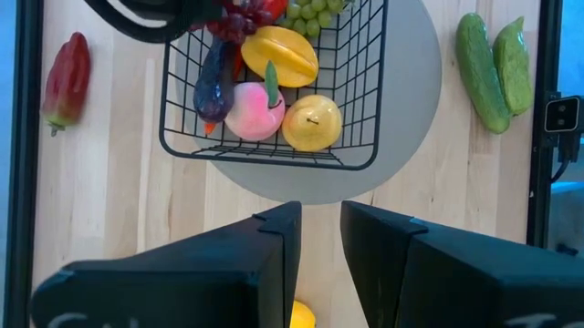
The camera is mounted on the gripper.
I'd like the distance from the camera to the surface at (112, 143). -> About 42.0 centimeters from the camera.
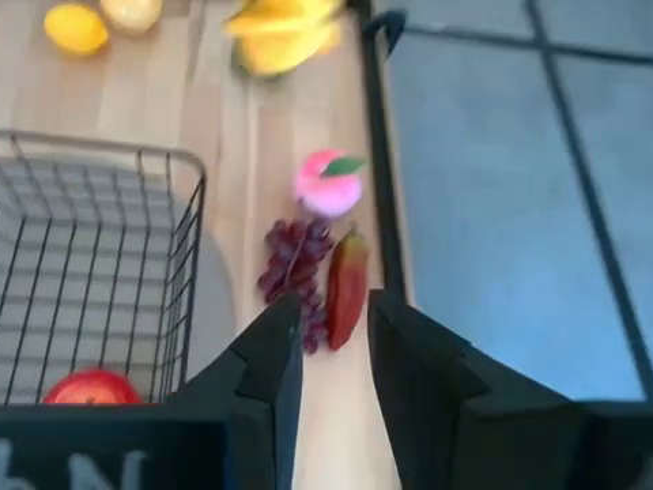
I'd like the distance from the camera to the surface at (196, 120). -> About 52.9 centimeters from the camera.
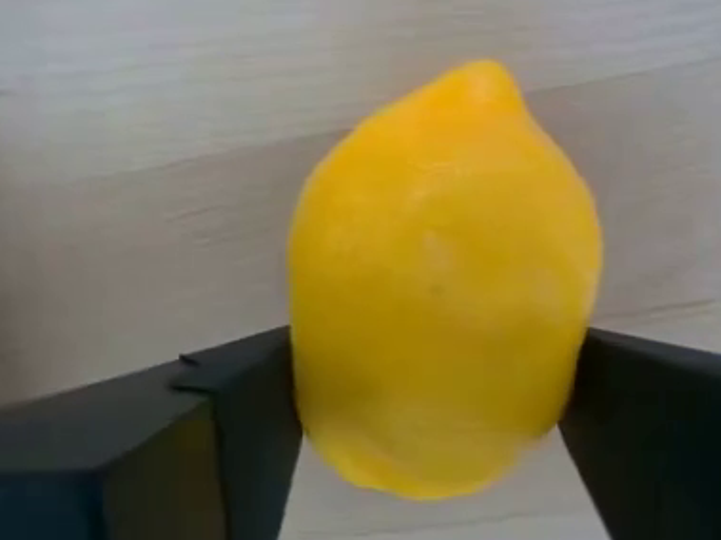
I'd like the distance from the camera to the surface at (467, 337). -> About 8.6 centimeters from the camera.
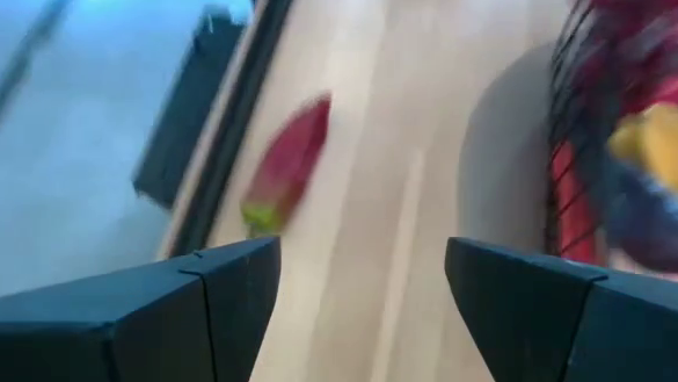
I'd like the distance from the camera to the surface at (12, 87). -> About 137.7 centimeters from the camera.
